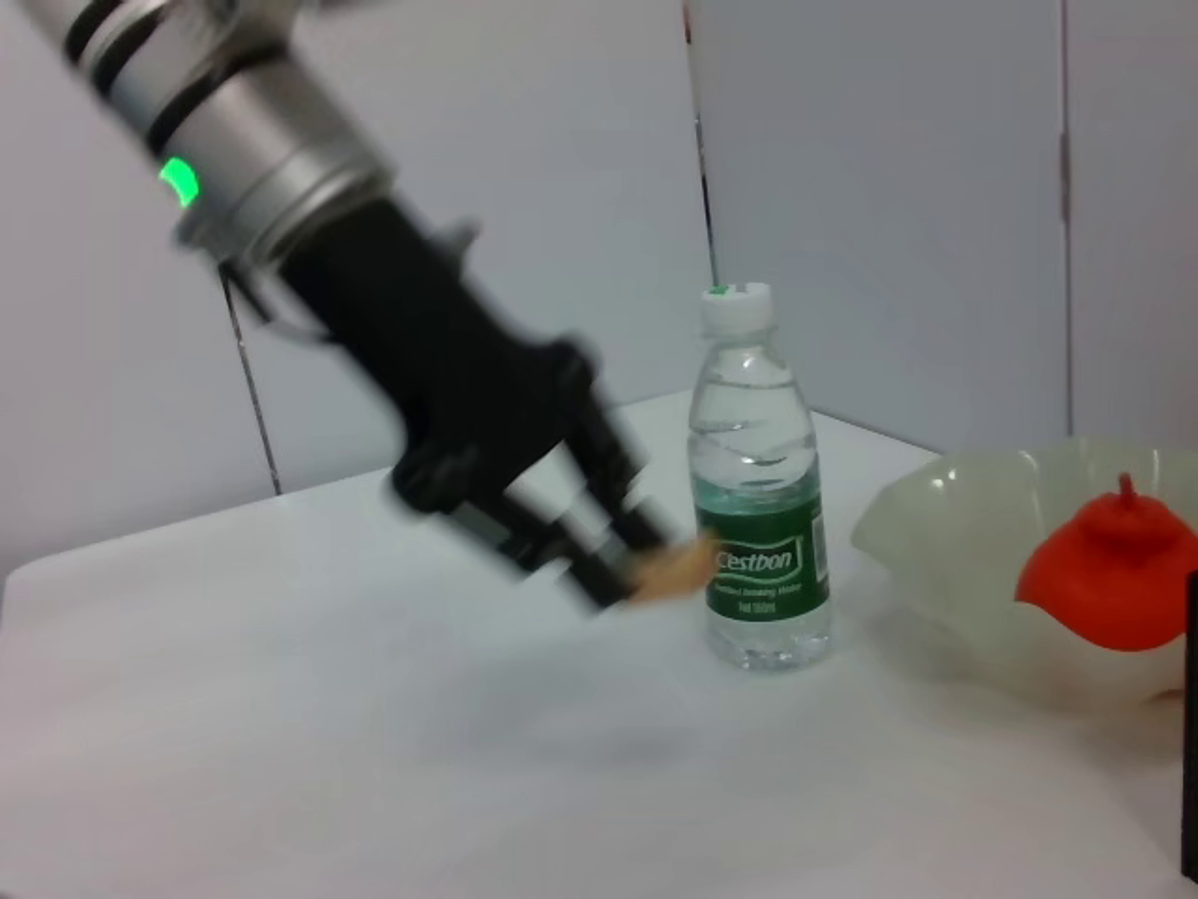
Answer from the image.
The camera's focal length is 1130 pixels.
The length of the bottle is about 18.2 centimetres.
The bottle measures 5.8 centimetres across.
